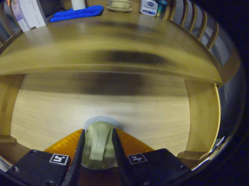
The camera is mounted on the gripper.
From the look of it, the spot at <152, 134> is nineteen centimetres from the camera.
From the viewpoint of this photo, the small pale-green ceramic cup near <98, 146> is eleven centimetres away.
The spot at <70, 68> appears at a camera distance of ten centimetres.
From the camera's viewpoint, the farther of the spot at <159, 132> and the spot at <80, 33> is the spot at <159, 132>.
A string stretched from the small pale-green ceramic cup near <98, 146> to the spot at <159, 132> would measure fourteen centimetres.
The z-distance from the camera to the spot at <91, 102> is nineteen centimetres.
The distance between the lens and the spot at <174, 127> is twenty centimetres.
